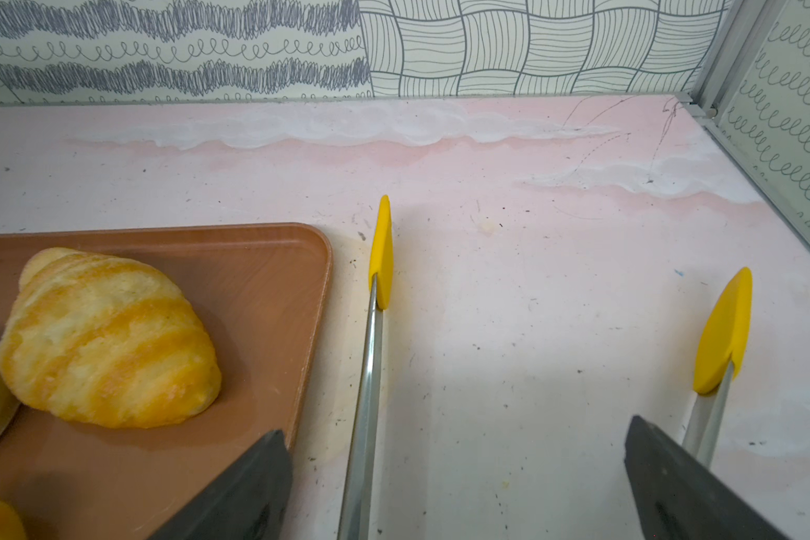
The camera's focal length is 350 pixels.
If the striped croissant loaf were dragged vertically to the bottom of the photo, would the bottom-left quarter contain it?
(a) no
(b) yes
b
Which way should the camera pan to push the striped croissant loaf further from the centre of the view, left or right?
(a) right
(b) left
a
